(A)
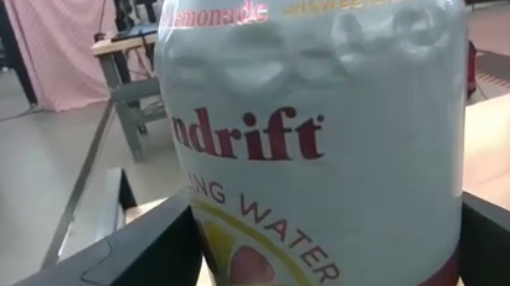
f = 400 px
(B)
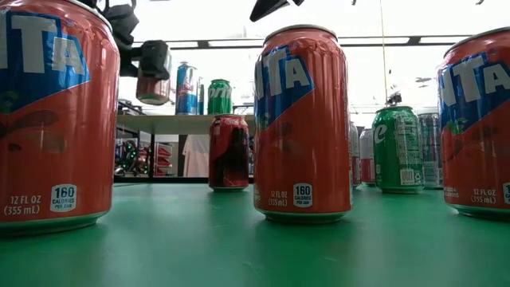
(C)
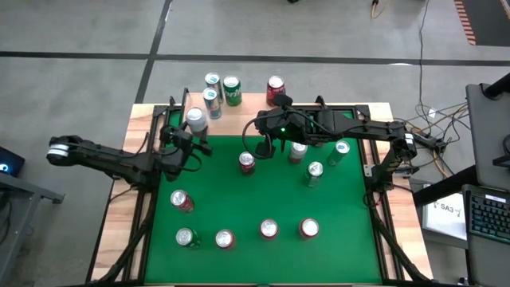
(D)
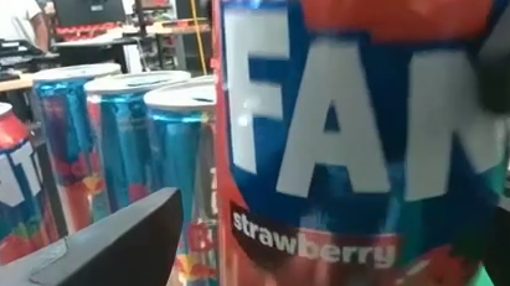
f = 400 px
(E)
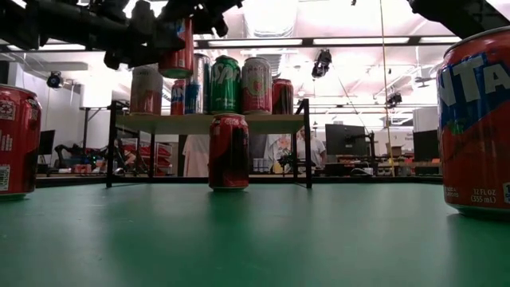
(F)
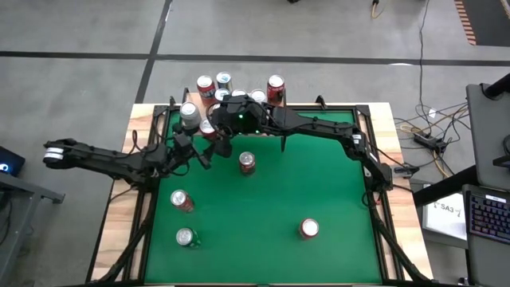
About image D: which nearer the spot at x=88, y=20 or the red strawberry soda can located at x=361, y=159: The red strawberry soda can located at x=361, y=159
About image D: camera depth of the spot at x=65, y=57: 10.1 ft
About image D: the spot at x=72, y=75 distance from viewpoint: 0.8 ft
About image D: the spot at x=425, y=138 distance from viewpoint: 0.2 ft
